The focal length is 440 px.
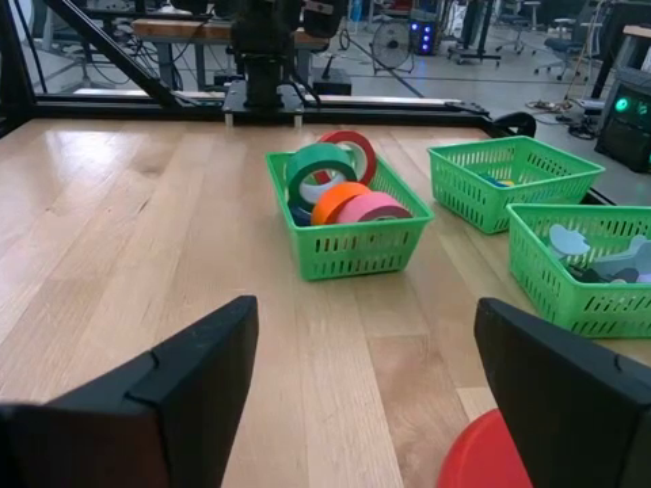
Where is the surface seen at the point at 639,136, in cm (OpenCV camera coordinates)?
(186.5, -64.0, 255.9)

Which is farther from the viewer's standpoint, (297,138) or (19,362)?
(297,138)

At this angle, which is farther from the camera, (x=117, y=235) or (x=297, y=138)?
(x=297, y=138)

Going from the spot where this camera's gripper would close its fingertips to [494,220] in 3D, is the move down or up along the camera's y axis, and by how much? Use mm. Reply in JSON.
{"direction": "up", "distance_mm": 42}

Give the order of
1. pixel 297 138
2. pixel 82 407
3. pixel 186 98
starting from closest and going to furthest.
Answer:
pixel 82 407 → pixel 297 138 → pixel 186 98

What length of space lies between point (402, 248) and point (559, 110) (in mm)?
3392

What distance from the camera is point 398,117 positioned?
0.724m

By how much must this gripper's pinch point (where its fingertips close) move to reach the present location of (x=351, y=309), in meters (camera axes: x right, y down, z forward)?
(0.008, 0.030, 0.218)

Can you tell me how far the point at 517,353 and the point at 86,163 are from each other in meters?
0.563

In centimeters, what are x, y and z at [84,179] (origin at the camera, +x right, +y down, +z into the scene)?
(-26.9, -7.2, 49.3)

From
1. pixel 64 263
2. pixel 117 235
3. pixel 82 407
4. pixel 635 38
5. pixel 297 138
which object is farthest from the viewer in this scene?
pixel 635 38

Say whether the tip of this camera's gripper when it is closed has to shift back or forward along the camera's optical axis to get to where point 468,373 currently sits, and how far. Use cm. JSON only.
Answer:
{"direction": "forward", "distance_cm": 17.0}

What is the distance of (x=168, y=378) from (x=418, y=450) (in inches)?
7.99

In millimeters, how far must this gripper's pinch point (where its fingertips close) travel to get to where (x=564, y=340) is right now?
44

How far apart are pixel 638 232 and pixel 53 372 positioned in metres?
0.458

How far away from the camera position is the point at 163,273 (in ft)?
1.155

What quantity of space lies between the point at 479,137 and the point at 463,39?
3.883 meters

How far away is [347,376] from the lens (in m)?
0.273

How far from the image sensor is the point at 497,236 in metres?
0.434

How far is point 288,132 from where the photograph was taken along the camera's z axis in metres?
0.669

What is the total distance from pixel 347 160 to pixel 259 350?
0.579 feet

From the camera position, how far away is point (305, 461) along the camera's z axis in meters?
0.223

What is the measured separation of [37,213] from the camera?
423 mm

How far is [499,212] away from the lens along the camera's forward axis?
1.366 ft

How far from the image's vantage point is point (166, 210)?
1.441 ft

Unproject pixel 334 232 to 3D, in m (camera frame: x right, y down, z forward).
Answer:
(0.007, -0.009, 0.329)

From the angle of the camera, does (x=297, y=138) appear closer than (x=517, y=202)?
No
